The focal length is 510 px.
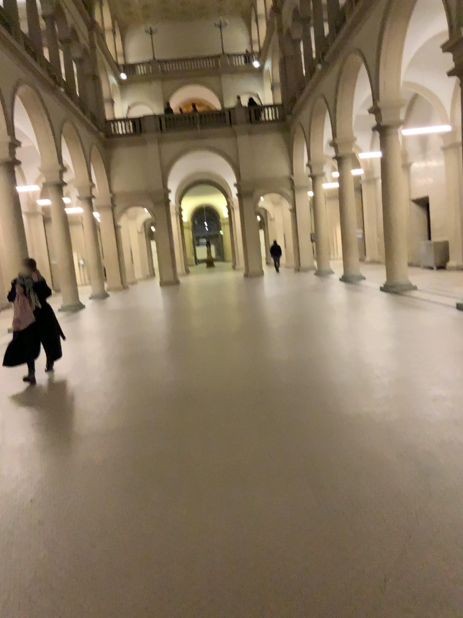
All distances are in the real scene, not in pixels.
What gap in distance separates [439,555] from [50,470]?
2.82 m

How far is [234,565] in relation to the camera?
257 centimetres

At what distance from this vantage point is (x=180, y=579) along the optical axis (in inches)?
98.6

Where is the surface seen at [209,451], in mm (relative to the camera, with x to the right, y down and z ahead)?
(-163, 1175, 4039)

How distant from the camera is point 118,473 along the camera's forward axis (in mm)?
3797

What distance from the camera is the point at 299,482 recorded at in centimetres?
338

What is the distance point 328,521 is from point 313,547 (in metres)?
0.26

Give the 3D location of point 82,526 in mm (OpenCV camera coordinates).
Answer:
(-894, 1349, 3088)

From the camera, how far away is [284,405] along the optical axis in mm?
4973

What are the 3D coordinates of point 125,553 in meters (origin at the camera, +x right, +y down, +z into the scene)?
(-0.57, 1.35, 2.77)

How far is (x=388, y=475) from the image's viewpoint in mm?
3369

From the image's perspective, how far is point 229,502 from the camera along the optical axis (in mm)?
3211

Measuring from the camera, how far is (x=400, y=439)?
3932 mm

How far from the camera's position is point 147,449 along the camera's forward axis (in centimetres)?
422
